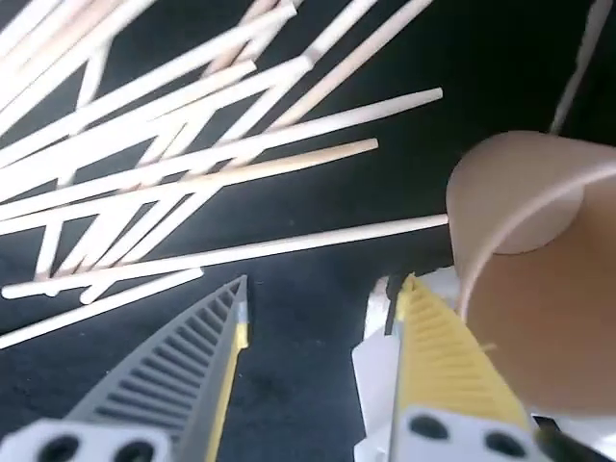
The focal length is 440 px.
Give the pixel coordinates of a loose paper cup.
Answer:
[534, 279]

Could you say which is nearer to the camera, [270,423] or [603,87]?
[603,87]

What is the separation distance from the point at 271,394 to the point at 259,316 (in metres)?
0.050

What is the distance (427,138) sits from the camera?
18.0 centimetres

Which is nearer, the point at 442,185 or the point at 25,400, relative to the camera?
the point at 442,185

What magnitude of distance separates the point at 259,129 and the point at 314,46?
38 mm

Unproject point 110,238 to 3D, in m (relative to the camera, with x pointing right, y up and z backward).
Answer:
(-0.085, -0.006, -0.200)

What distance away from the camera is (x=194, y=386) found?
0.090 meters

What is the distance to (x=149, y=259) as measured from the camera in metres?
0.205

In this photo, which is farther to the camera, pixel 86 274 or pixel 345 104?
pixel 86 274

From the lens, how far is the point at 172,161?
7.21 inches

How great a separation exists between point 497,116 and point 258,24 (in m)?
0.100

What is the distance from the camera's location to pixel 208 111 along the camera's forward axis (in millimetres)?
175

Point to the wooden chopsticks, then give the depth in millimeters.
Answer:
(193, 164), 183 millimeters

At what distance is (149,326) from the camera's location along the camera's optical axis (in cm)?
21.9

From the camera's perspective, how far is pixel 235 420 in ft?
0.798

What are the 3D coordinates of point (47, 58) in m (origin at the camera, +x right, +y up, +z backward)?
(-0.097, 0.065, -0.170)

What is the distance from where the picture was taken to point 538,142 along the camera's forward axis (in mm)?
148

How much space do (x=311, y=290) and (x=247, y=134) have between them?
7.9cm
